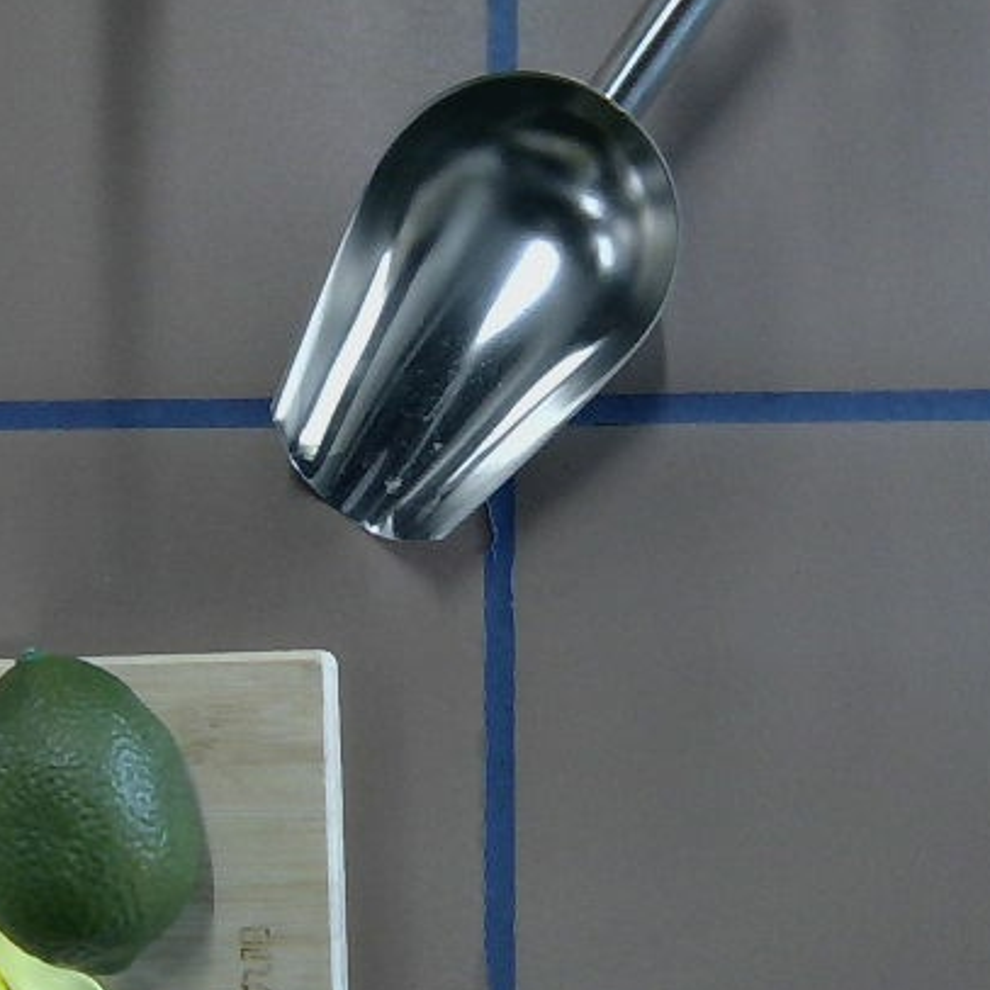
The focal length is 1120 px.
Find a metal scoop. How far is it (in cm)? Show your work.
Position in the image: (504, 263)
Edge pixels: (373, 531), (615, 46)
Size in the image = √((615 − 373)² + (531 − 46)²) = 542 px
Real size ≈ 16.6 cm
Depth = focal length × real size ÷ size in the image = 1120 × 16.6 ÷ 542 = 34.3 cm
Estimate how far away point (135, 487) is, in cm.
38.5
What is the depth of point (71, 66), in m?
0.394
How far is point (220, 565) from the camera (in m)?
0.381
